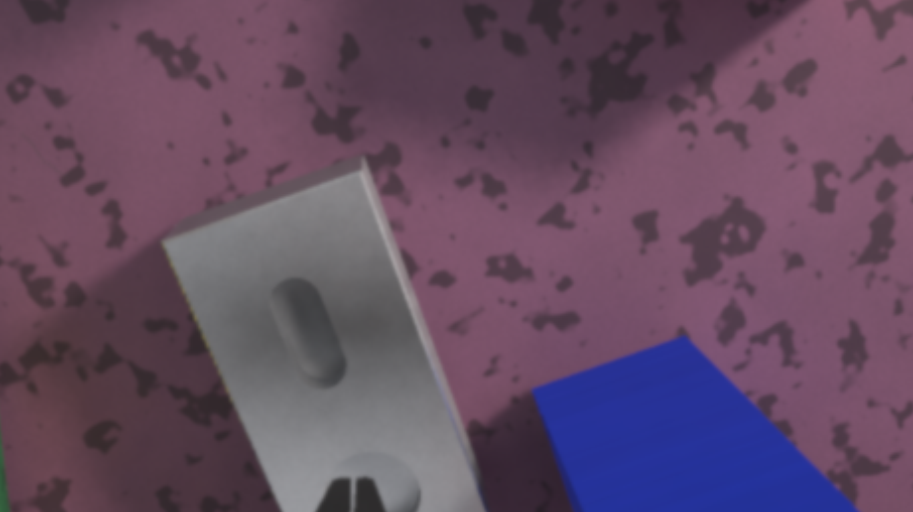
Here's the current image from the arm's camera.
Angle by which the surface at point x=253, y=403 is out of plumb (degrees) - 90°
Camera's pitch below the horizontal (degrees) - 76°
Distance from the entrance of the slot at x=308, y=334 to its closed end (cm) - 0.6 centimeters
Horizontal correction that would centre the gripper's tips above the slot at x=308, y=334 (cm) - 1.7 centimeters
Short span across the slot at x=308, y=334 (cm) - 0.9 centimeters
